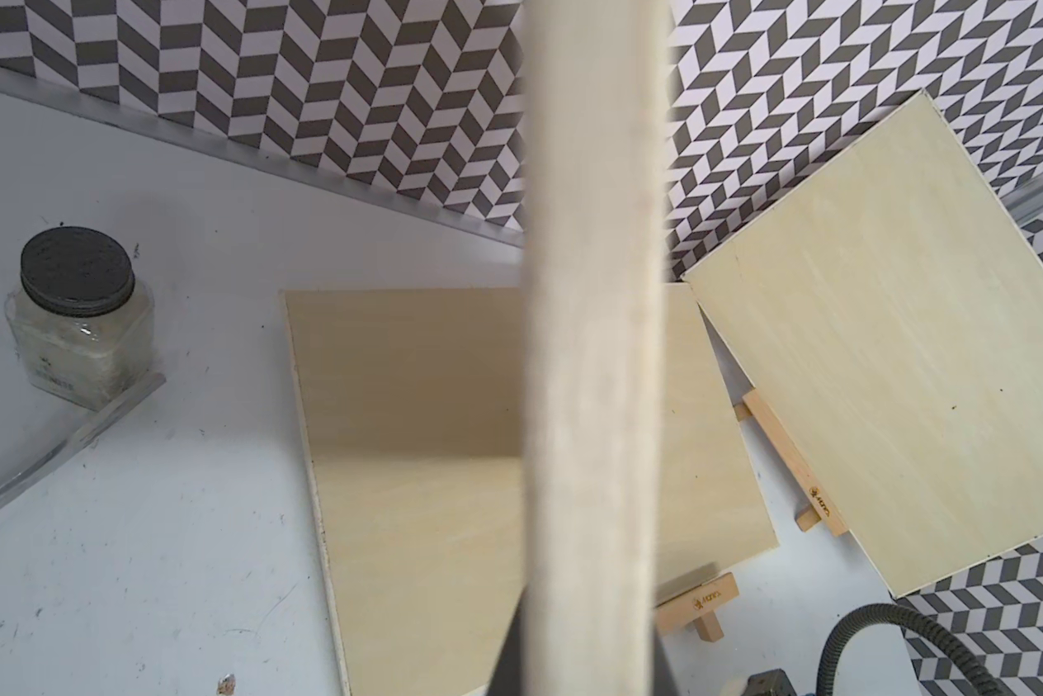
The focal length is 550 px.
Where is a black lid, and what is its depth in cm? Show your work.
Position in the image: (79, 279)
Opposite edges: (77, 227), (77, 316)
Apparent span = 316 - 227 = 89 px
Physical span ≈ 4.8 cm
Depth = focal length · physical span / apparent span = 550 · 4.8 / 89 = 29.7 cm
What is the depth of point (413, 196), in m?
0.587
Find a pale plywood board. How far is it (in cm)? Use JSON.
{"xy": [899, 327], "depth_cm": 61.2}
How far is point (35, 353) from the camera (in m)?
0.317
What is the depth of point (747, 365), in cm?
69.6
